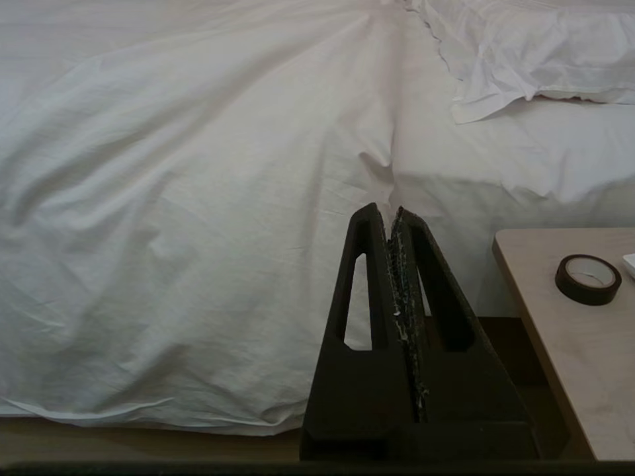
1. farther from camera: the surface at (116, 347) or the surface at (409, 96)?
the surface at (409, 96)
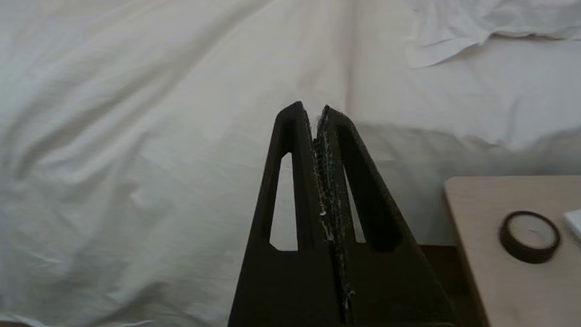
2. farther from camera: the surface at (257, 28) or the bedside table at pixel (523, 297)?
the surface at (257, 28)
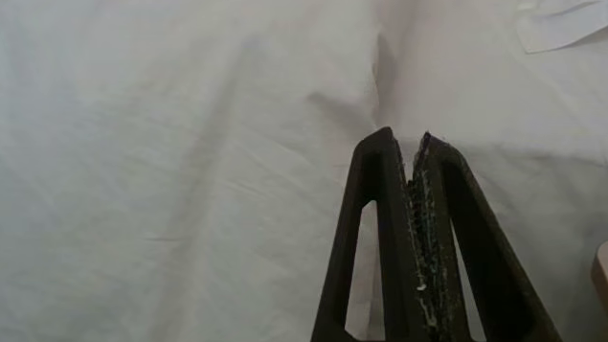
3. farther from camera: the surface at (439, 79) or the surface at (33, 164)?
the surface at (439, 79)
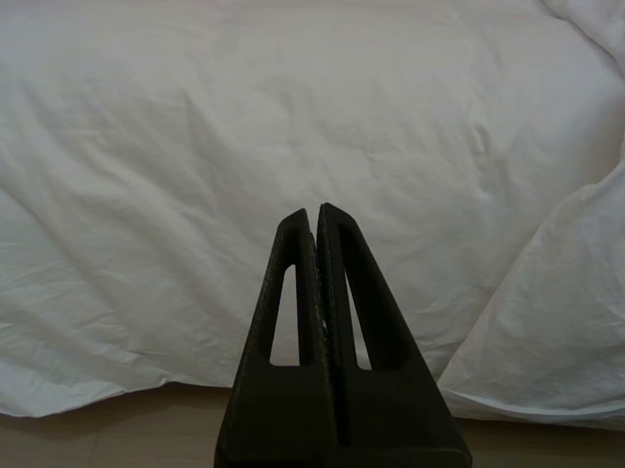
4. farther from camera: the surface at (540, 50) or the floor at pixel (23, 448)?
the floor at pixel (23, 448)
